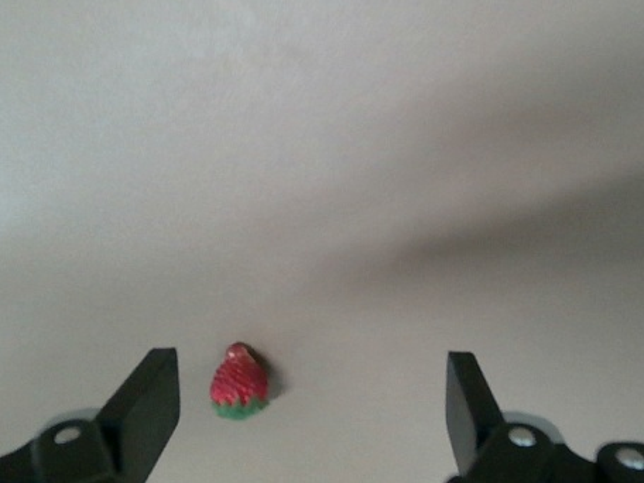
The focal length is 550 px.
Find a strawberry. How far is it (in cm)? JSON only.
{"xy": [239, 391], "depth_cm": 29.2}
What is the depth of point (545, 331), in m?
0.274
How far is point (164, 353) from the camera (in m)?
0.147
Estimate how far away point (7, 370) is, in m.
0.336
